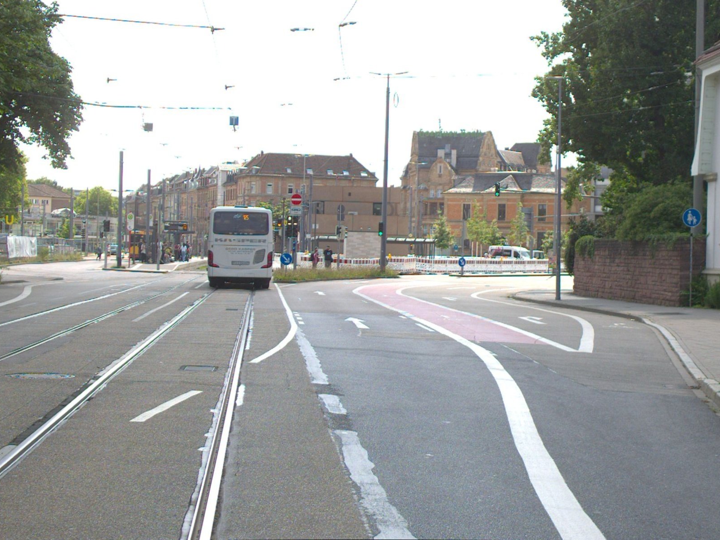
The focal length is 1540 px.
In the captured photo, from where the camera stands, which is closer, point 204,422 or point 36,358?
point 204,422

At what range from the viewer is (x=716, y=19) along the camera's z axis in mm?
52862

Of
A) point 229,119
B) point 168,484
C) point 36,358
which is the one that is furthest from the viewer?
point 229,119

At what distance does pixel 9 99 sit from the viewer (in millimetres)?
50177

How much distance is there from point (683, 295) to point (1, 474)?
4356cm

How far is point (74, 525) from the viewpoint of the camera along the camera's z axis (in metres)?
8.43

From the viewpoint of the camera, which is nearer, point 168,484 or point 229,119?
point 168,484

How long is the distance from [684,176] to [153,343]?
127 feet

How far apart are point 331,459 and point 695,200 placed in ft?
150

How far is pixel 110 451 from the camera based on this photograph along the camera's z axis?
1147cm

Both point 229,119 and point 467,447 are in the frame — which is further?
point 229,119

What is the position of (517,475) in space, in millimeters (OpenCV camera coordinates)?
(1151, 1489, 11256)

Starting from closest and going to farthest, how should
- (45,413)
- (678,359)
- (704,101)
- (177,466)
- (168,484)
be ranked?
(168,484) → (177,466) → (45,413) → (678,359) → (704,101)

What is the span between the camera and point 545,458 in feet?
41.1

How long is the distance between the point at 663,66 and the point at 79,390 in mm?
48501

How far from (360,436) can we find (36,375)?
18.6 ft

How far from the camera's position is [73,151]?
60898mm

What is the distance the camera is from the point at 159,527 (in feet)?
27.7

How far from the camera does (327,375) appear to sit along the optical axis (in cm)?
1887

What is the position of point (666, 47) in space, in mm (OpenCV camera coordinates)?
(12355, -8881, 62121)

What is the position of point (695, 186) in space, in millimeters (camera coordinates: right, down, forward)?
(12119, -3013, 55711)

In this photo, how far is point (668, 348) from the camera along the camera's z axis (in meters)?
29.4

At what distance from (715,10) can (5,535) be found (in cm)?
4799
